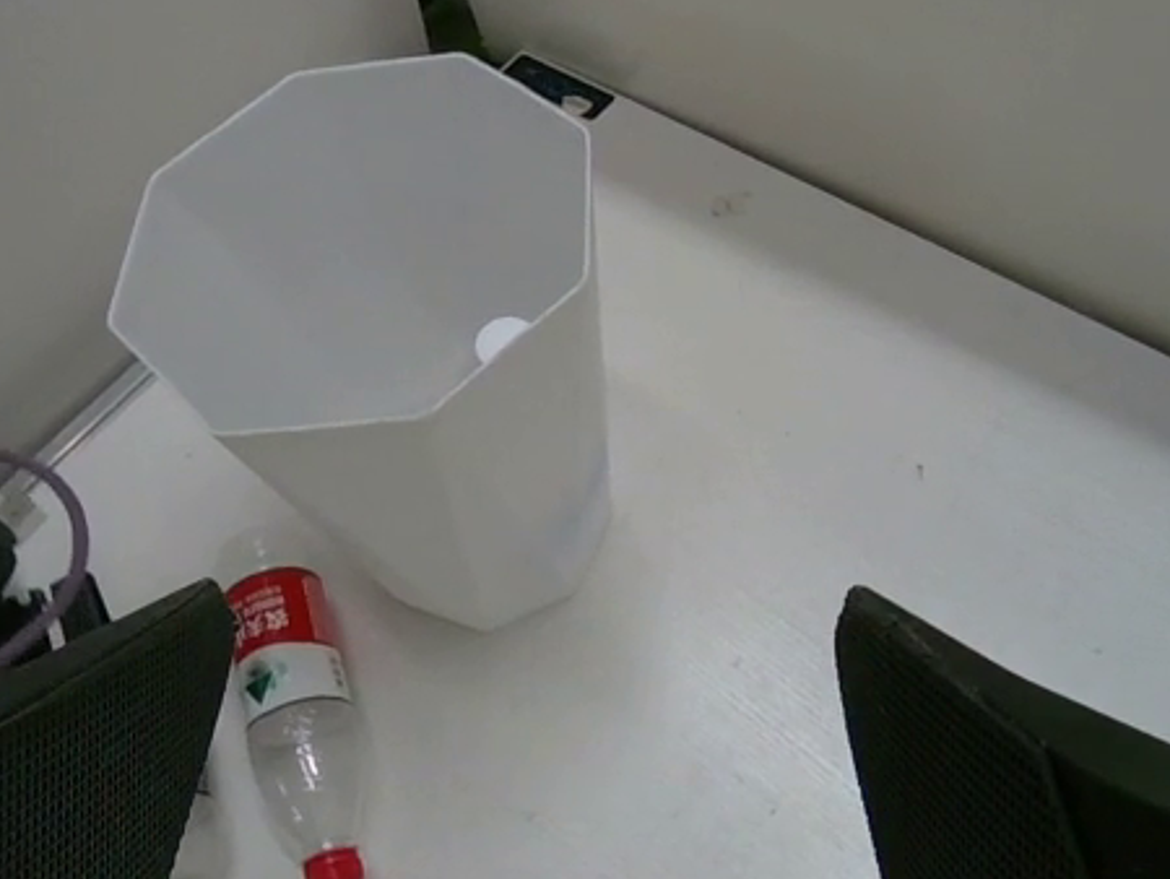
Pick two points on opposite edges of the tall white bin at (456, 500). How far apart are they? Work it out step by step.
Actual size ≈ 19.2 cm
Opposite edges: (144, 363), (598, 333)
Size in pixels = √((598 - 144)² + (363 - 333)²) = 455 px
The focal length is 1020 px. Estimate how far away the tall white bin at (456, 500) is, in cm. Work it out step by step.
Depth = focal length · actual size / size in pixels = 1020 · 19.2 / 455 = 43.0 cm
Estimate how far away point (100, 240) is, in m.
0.774
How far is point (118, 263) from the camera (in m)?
0.797
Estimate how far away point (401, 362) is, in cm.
63.0
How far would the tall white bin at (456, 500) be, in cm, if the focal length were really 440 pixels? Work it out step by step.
Depth = focal length · actual size / size in pixels = 440 · 19.2 / 455 = 18.6 cm
